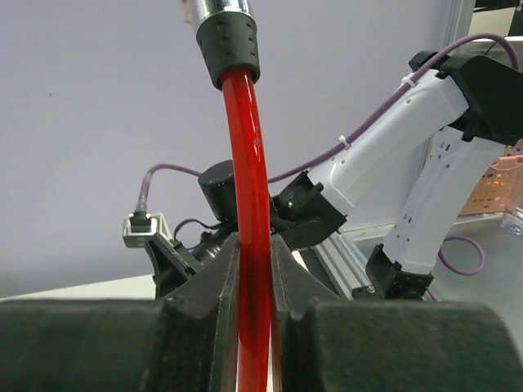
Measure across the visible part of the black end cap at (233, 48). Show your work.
Real size ≈ 2.1 cm
Endpoints: (203, 55), (257, 43)
Size in the image = √((257 − 203)² + (55 − 43)²) = 55 px
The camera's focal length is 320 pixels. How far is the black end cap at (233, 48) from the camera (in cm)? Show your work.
Distance from the camera = focal length × real size / size in the image = 320 × 2.1 / 55 = 12.2 cm
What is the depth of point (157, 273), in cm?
29.7
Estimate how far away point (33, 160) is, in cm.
59.1
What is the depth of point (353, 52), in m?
0.622
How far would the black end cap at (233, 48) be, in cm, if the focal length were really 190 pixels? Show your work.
Distance from the camera = focal length × real size / size in the image = 190 × 2.1 / 55 = 7.3 cm
